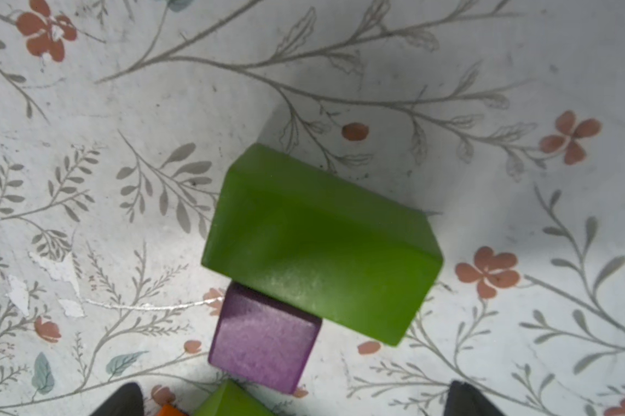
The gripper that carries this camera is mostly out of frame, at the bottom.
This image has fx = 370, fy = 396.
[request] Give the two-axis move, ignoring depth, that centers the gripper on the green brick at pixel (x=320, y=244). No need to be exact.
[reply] 4 mm right and 34 mm up
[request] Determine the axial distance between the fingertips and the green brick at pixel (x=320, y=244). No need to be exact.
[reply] ~19 mm
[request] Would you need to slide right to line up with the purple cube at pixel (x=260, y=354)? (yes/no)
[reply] No
